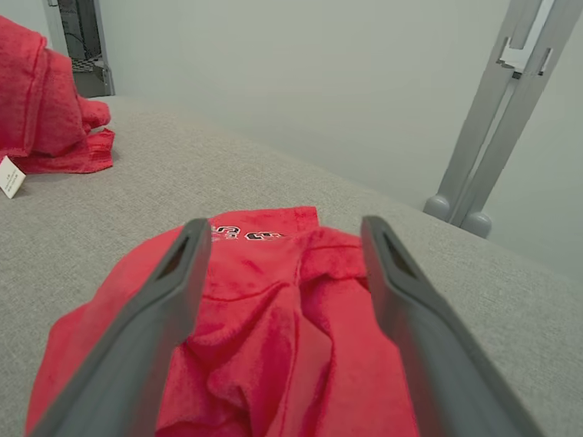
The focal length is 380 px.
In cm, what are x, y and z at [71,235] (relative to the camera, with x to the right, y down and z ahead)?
(-17.3, 1.3, 29.1)

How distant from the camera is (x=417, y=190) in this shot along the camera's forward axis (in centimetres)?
67.3

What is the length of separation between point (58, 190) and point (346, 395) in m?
0.309

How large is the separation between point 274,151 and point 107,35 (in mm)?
809

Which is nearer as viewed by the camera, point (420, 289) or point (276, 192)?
point (420, 289)

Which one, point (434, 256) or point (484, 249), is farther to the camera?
point (484, 249)

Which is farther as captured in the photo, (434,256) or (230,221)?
(434,256)

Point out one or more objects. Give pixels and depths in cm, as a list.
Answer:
- garment [273, 361]: 13.9 cm
- small tag [10, 177]: 31.9 cm

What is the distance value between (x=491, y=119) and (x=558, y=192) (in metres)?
0.138

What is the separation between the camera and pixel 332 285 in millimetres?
190

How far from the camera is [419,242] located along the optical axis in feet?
1.120

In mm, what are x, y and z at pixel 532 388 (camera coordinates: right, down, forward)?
(143, 101, 236)

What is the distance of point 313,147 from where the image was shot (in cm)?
75.7

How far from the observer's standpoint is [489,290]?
302mm

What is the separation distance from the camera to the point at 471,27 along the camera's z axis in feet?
1.700

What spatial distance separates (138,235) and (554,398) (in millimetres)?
298

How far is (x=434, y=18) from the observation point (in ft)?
1.761

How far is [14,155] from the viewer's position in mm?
326
